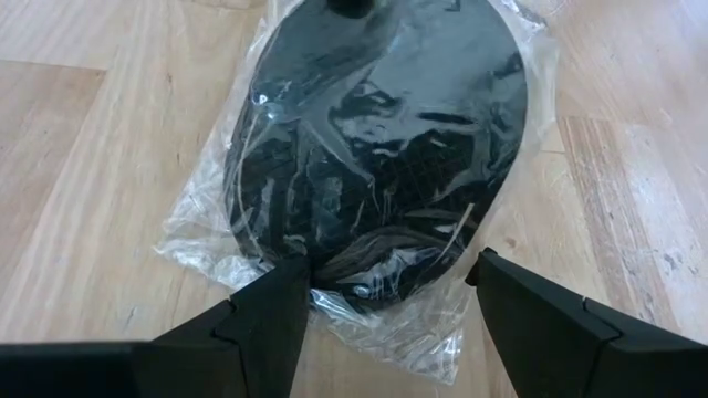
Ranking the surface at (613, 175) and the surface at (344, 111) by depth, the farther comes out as the surface at (613, 175).
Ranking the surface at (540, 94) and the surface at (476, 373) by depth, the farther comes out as the surface at (540, 94).
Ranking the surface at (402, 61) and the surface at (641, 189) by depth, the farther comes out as the surface at (641, 189).
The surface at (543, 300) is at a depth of 7.4 cm.
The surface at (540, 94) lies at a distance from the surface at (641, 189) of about 5.8 cm.
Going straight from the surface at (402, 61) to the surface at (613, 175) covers 10.8 cm.
